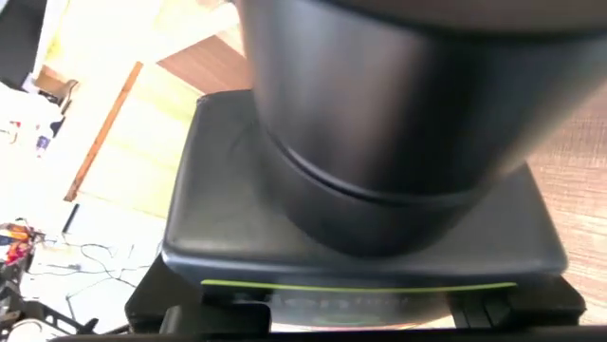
Query: Q: distance between point (x=31, y=257) and point (x=208, y=85), in millimeters? Number only.
Result: 1880
Query: Compute the depth of point (x=31, y=257) in camera coordinates. (in millimeters) Number only.
Result: 1823
Query: How far do you reckon point (x=174, y=149) is from point (x=158, y=184), in millimeters? Number only.
Result: 91
